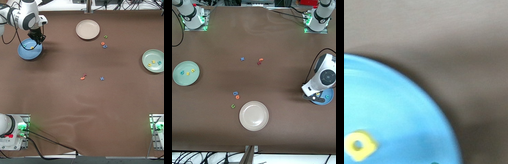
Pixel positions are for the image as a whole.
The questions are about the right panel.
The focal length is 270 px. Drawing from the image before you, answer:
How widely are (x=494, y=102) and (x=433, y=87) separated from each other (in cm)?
5.3

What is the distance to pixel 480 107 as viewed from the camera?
222 mm

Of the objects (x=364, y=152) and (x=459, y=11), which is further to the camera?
(x=364, y=152)

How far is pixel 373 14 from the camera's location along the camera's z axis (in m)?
0.217

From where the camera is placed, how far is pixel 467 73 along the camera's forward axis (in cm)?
21.7

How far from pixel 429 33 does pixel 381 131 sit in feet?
0.307

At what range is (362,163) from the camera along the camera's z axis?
0.802ft

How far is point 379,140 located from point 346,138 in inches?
1.16

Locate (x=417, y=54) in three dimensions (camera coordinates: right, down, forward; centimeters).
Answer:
(-0.7, -2.3, 21.9)

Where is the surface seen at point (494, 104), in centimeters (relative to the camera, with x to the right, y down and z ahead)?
(5.8, 1.9, 22.0)

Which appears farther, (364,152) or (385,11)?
(364,152)

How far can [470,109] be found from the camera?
223mm

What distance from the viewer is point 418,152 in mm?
230

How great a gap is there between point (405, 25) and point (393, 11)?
1.5 cm

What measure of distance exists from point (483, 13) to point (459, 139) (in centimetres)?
10.8

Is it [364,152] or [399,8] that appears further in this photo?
[364,152]

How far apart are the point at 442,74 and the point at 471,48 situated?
0.032 meters

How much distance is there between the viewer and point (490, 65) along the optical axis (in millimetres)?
213

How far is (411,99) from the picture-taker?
0.705 feet

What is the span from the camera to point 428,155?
0.749 ft

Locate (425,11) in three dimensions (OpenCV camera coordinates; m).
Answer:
(-0.001, -0.056, 0.211)
